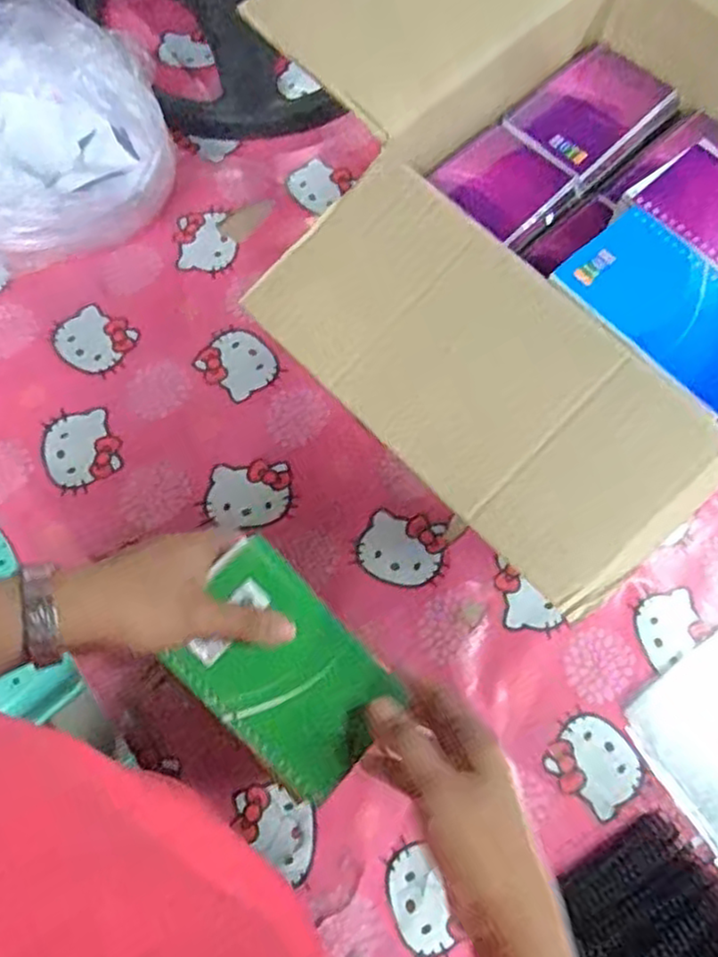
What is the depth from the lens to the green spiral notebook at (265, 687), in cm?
39.8
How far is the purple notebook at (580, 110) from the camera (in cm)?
57.5
